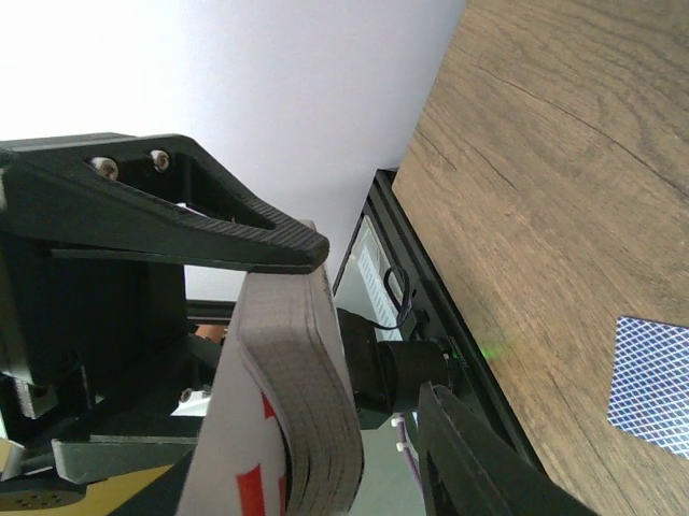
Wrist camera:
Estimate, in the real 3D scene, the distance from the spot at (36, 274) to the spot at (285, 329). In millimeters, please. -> 79 mm or so.
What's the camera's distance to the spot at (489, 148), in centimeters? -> Looks like 36.0 cm.
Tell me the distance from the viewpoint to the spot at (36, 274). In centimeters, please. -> Looks like 11.3 cm.
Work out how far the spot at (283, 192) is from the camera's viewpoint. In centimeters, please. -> Depth: 58.4 cm.
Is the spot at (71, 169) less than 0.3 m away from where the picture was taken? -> Yes.
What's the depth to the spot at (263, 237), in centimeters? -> 10.8 cm from the camera.
